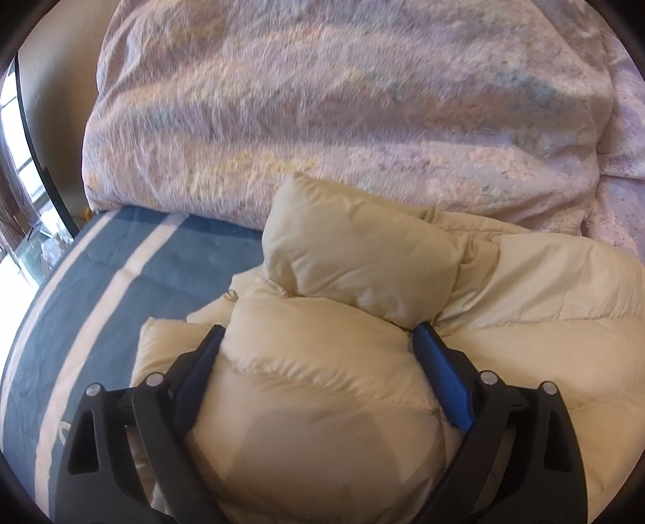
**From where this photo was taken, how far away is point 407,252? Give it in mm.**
91 millimetres

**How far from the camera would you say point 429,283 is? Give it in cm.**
9.4 centimetres

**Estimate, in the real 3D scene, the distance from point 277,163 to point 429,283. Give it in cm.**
12.7 centimetres

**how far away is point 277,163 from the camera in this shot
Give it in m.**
0.161 metres

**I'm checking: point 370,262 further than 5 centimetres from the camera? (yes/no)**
Yes

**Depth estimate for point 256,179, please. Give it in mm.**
163 millimetres

